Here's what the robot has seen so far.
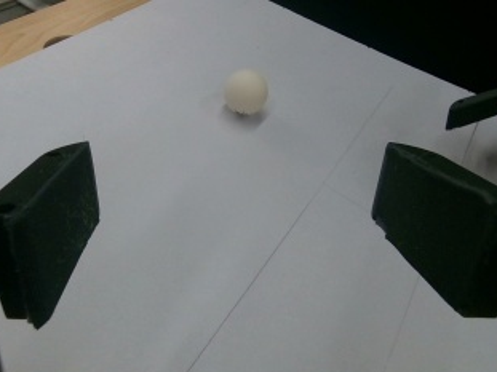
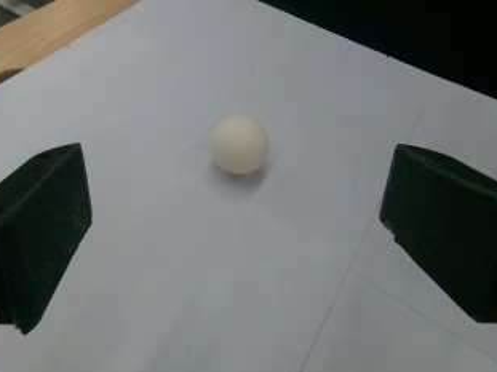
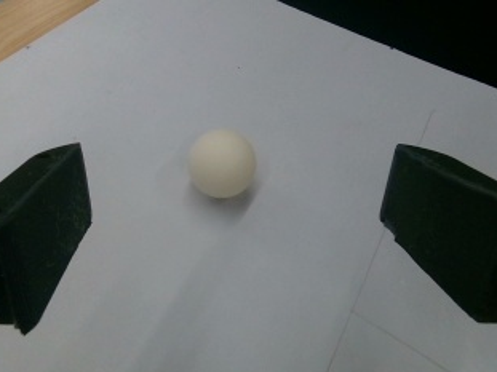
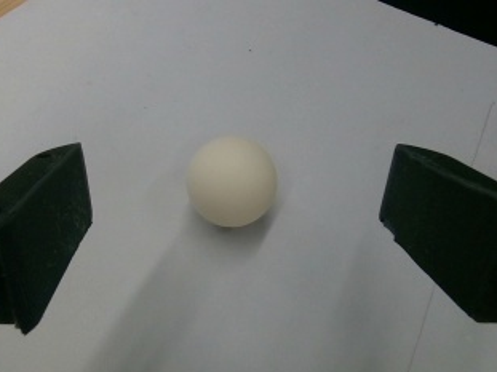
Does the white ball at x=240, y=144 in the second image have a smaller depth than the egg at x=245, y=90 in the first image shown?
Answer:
yes
